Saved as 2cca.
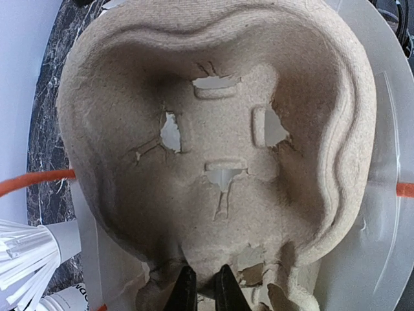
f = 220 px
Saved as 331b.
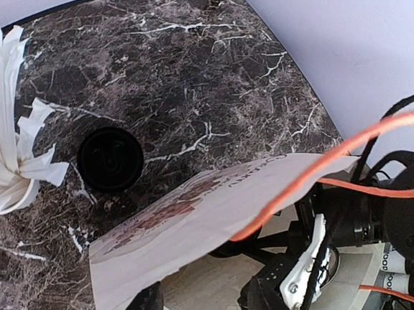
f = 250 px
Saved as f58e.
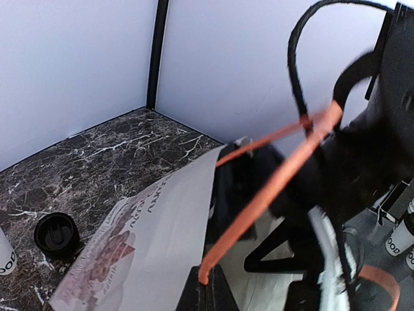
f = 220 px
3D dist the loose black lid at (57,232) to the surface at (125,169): 26.1 centimetres
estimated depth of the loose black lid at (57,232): 34.6 centimetres
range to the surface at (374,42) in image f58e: 42.6 centimetres
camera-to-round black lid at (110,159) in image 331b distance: 32.2 centimetres
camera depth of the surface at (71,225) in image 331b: 29.7 centimetres
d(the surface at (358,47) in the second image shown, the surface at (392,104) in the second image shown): 18.6 centimetres
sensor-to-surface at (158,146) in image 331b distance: 39.1 centimetres
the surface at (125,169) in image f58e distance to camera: 57.1 centimetres
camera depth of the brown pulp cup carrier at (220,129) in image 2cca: 10.3 centimetres
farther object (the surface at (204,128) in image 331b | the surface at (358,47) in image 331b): The surface at (358,47) in image 331b
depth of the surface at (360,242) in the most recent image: 47.6 centimetres
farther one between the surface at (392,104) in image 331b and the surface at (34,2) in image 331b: The surface at (392,104) in image 331b
